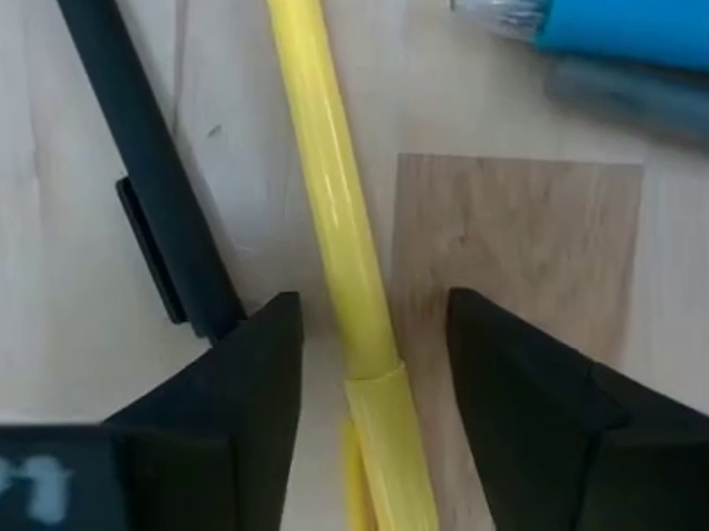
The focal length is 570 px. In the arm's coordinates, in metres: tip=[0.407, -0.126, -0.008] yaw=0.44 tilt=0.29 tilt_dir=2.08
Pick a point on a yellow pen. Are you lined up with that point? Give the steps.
Yellow pen: pixel (379, 389)
Spot straight below the gripper: (382, 319)
Error right in the image: about -0.002 m
Error up in the image: about -0.010 m
Image right, in the arm's axes = (cos(yaw), sin(yaw)) = (cos(0.44), sin(0.44)) = (0.905, 0.426)
Image up, in the arm's axes = (-sin(yaw), cos(yaw)) = (-0.426, 0.905)
Move = error right * image right + error up * image up = -0.002 * (0.905, 0.426) + (-0.010) * (-0.426, 0.905) = (0.002, -0.010) m
Target = tip + move = (0.407, -0.126) + (0.002, -0.010) = (0.409, -0.136) m
Length of the move = sqrt(0.002^2 + (-0.010)^2) = 0.010 m
Lined up (within 0.02 m)? 0.010 < 0.02, so yes
